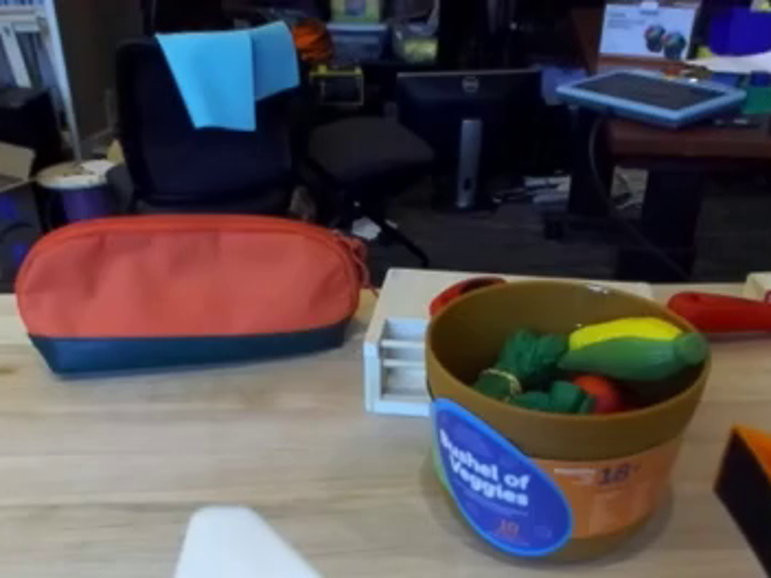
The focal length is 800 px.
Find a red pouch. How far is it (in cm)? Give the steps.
Position in the image: (193, 285)
Edge pixels: (16, 304), (367, 271)
Size in the image = √((367 − 16)² + (304 − 271)²) = 353 px
Actual size ≈ 24.4 cm
Distance = focal length × actual size ÷ size in the image = 800 × 24.4 ÷ 353 = 55.3 cm
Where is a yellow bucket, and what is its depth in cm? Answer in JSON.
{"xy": [557, 474], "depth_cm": 36.4}
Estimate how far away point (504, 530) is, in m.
0.40
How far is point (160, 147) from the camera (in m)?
1.99
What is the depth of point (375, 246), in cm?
287.1
